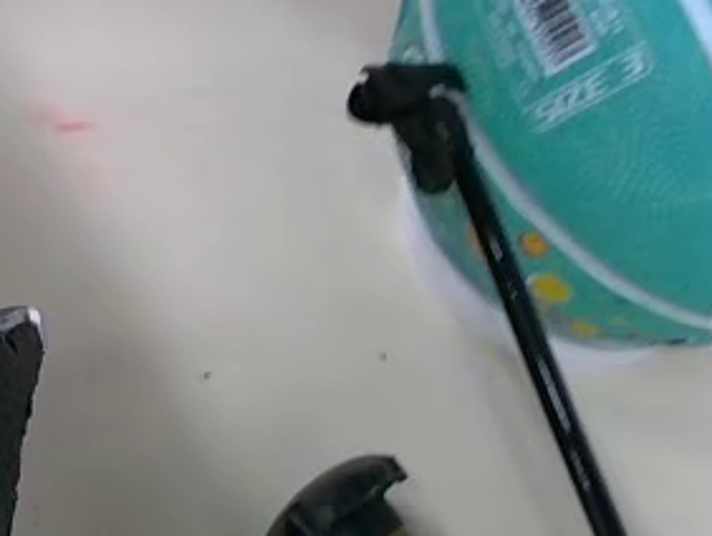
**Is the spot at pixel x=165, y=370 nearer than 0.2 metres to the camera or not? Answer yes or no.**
no

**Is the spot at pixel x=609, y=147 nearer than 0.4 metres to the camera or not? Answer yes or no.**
yes

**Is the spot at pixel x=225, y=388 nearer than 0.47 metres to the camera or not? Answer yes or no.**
yes

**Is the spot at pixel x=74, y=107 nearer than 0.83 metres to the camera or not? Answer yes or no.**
yes

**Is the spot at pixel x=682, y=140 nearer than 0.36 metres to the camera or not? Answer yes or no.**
yes

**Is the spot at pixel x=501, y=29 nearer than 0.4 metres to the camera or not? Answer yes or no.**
yes

